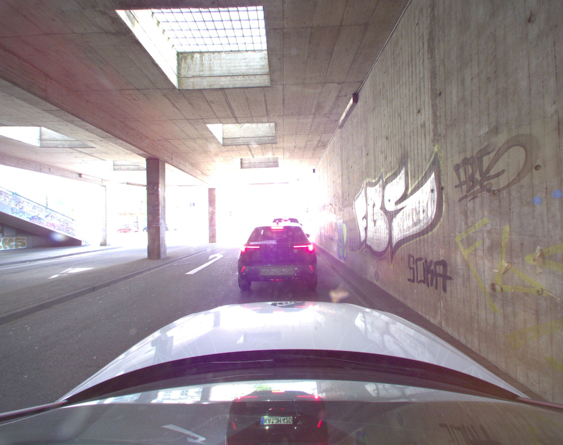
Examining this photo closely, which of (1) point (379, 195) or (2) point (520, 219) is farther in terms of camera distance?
(1) point (379, 195)

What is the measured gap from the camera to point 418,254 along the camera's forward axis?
3.24m

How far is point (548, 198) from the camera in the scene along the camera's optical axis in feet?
5.35

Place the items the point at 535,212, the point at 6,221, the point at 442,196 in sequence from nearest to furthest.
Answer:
the point at 535,212 < the point at 442,196 < the point at 6,221

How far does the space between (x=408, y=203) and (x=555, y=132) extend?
6.17ft

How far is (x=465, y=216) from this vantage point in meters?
2.40

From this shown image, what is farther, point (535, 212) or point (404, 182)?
point (404, 182)

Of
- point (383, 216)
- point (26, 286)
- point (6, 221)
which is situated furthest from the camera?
point (6, 221)

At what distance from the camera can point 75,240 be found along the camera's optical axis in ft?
50.7

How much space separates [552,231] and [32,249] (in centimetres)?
2116

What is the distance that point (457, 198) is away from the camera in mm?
2466

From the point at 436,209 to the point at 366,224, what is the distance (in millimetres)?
2440

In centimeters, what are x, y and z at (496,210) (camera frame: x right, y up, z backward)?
(205, 10, -204)

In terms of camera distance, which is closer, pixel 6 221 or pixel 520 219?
pixel 520 219

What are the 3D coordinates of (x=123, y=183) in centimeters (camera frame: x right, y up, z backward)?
(-1293, 295, -1687)

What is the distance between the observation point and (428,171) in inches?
117

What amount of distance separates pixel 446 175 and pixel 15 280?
10512mm

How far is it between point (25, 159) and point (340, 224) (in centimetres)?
1571

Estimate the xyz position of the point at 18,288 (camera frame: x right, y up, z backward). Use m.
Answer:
(-6.03, -1.50, -4.76)

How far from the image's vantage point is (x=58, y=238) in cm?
1511

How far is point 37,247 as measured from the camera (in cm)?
1400

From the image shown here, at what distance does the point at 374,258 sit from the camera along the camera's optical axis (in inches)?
192

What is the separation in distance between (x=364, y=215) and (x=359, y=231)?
1.70 ft
